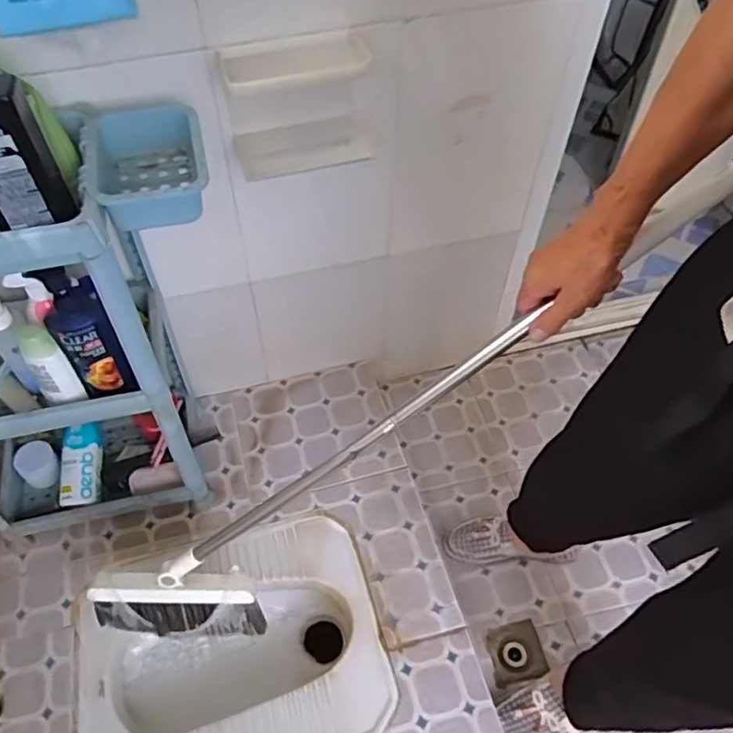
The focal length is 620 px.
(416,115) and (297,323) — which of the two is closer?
(416,115)

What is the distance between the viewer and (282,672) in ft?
3.626

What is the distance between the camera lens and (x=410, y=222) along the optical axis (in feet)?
3.526

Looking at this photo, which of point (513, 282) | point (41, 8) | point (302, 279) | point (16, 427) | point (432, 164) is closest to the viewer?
point (41, 8)

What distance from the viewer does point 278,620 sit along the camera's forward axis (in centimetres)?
111.8

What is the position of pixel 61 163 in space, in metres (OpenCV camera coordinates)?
(-0.345, -0.229, 0.683)

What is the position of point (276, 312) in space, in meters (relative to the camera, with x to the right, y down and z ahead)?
(-0.169, -0.101, 1.145)

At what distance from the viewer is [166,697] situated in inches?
41.84

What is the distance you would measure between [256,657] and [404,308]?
2.341ft

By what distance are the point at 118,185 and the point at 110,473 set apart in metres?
0.599

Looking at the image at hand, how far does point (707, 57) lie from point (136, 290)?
819 millimetres

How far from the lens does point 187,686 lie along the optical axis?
1.068 meters

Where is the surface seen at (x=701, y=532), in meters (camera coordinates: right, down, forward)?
(0.242, 0.121, 0.461)

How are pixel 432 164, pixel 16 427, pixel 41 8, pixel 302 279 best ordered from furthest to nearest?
1. pixel 302 279
2. pixel 432 164
3. pixel 16 427
4. pixel 41 8

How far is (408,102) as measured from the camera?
34.98 inches

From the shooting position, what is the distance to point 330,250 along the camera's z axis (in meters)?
1.072

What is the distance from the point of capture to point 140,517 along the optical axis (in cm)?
112.3

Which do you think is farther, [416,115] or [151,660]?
[151,660]

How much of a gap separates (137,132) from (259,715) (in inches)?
33.61

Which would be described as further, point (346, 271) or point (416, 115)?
point (346, 271)

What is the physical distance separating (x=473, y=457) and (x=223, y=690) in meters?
0.659

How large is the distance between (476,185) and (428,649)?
0.763m

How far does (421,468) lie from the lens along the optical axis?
1288mm
